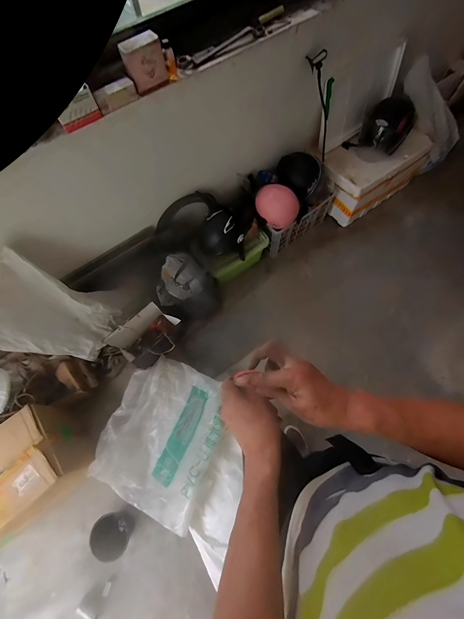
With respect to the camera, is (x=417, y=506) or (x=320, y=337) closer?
(x=417, y=506)

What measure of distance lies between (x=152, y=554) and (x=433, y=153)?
247.2 centimetres

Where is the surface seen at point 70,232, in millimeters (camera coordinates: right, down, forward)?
(-727, -345, 1206)

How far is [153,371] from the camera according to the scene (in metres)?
1.358

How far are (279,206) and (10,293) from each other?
3.984 ft

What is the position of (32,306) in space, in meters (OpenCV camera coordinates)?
(-0.797, -0.013, 1.073)

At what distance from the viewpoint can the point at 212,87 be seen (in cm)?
112.6

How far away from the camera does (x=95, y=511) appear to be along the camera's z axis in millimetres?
1270

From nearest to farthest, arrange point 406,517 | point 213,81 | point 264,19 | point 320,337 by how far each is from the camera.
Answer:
point 406,517, point 264,19, point 213,81, point 320,337

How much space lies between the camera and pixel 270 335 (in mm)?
1500

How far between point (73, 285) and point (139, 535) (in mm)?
1161

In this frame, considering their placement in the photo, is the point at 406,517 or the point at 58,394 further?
the point at 58,394

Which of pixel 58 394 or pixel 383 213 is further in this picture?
pixel 383 213

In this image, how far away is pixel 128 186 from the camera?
3.992ft

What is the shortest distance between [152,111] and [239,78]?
382 millimetres

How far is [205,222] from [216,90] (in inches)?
21.14

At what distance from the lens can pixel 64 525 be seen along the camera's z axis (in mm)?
1197

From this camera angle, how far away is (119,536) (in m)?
1.147

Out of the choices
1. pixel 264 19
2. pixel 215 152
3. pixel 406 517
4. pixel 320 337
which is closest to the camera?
pixel 406 517

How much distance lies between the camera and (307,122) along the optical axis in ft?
4.603

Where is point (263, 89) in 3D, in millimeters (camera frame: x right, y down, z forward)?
(139, -960, 1175)

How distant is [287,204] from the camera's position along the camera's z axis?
1.359 meters

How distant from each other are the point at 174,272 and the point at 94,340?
509mm
